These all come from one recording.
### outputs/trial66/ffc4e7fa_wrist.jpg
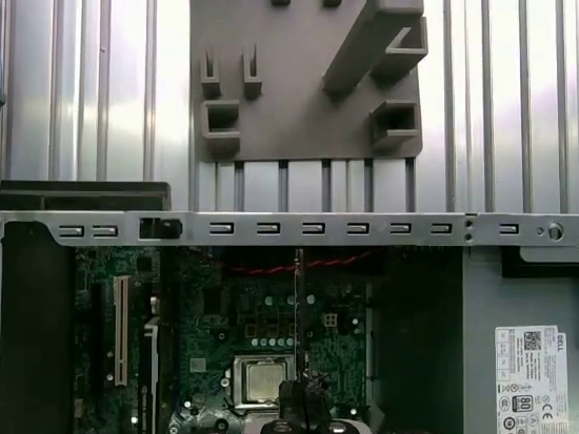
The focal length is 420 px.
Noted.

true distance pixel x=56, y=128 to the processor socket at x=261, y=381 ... 27.8 centimeters
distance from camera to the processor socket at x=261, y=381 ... 34.2 centimeters
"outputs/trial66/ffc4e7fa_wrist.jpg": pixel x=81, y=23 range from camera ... 36.2 centimeters
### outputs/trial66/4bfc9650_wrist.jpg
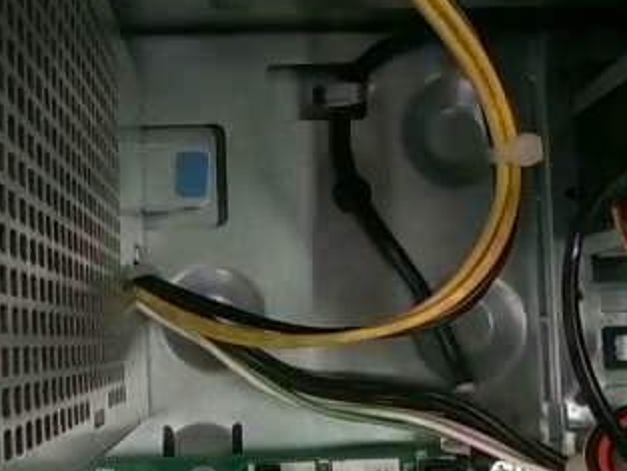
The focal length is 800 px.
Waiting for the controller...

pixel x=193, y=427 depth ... 19.7 centimeters
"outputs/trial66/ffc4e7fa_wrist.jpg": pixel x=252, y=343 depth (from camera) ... 34.2 centimeters
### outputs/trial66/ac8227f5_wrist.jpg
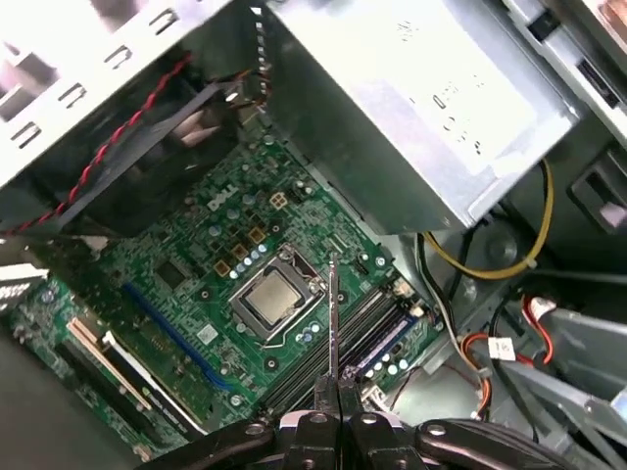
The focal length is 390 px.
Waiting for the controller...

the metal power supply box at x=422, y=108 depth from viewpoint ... 17.4 centimeters
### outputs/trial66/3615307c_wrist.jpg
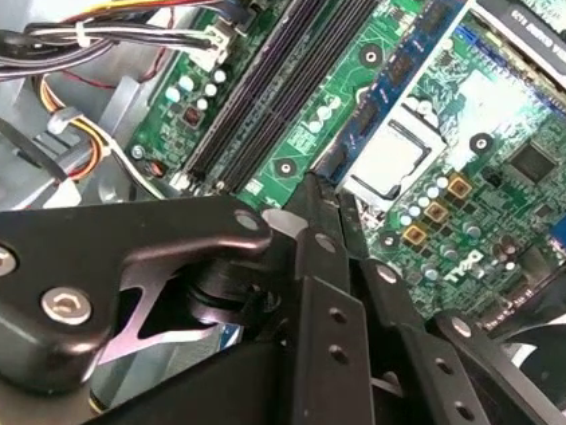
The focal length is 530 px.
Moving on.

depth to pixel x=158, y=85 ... 30.1 centimeters
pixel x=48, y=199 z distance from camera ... 23.9 centimeters
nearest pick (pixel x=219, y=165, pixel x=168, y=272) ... Pixel x=168, y=272
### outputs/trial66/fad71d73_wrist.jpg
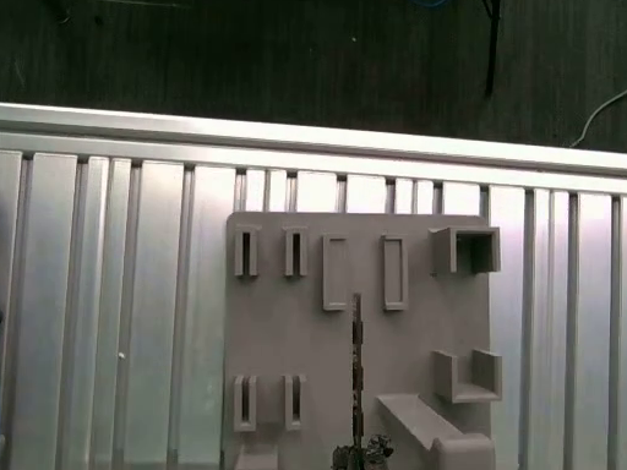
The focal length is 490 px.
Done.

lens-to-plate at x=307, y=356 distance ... 36.3 centimeters
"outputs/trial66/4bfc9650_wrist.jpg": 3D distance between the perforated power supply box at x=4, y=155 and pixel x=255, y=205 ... 12.7 centimeters
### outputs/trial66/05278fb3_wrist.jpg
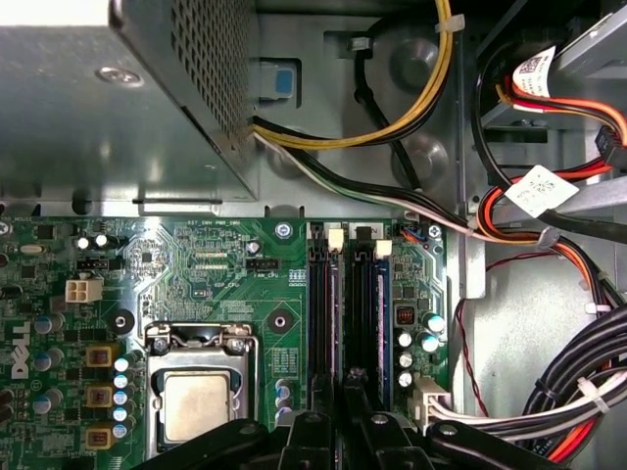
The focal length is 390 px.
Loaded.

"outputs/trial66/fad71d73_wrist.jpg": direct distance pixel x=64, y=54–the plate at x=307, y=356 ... 111.3 centimeters
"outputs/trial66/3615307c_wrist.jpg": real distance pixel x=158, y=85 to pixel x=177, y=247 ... 22.2 centimeters
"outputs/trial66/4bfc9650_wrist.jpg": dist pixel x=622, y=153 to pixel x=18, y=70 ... 14.1 centimeters
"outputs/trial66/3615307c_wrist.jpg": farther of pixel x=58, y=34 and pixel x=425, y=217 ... Pixel x=425, y=217
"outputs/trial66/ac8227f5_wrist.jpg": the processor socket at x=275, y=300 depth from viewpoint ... 30.1 centimeters
